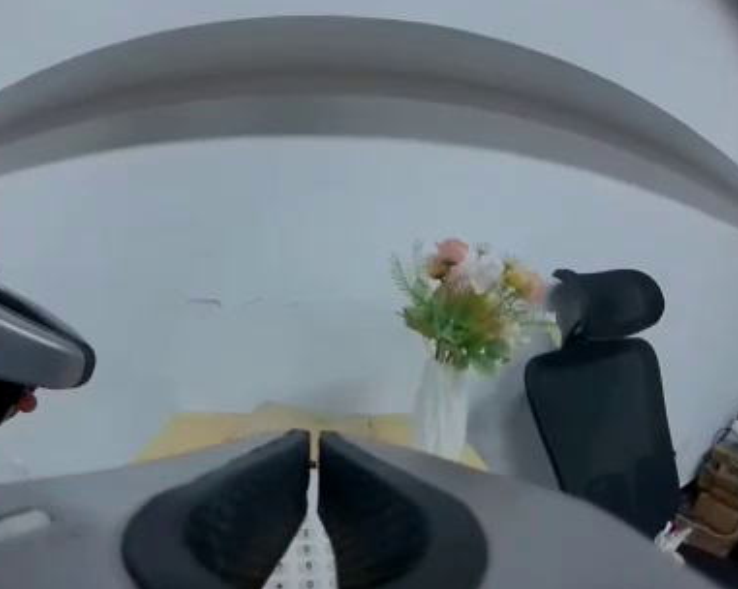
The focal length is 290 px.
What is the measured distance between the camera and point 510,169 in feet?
2.068

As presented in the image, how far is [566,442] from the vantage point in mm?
489

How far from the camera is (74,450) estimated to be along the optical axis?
51.9cm

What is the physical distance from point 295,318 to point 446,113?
558 mm

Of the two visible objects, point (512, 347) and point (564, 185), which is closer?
point (512, 347)

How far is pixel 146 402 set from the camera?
0.548 meters

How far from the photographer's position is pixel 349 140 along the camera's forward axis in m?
0.563

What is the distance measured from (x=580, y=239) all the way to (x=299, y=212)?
693mm

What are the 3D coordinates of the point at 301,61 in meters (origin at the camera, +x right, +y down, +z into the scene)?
(-0.121, -0.479, 0.489)

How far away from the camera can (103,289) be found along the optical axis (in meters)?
0.505

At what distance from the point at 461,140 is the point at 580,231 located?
385mm

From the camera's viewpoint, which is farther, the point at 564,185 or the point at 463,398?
the point at 564,185

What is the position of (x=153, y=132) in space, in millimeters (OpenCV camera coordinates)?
(-462, -363, 484)

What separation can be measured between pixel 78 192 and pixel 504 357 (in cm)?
89.8

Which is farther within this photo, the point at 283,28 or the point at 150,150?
the point at 150,150

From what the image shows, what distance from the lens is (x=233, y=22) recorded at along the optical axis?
34.8cm

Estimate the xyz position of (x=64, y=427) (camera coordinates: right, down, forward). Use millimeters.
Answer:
(-826, 388, 509)

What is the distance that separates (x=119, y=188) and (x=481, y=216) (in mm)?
817

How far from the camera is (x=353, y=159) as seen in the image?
0.569 meters

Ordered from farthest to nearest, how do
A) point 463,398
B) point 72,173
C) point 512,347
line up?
point 72,173, point 463,398, point 512,347

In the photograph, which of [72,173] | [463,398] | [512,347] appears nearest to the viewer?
[512,347]

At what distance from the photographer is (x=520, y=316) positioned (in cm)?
32.3

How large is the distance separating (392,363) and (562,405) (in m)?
0.358
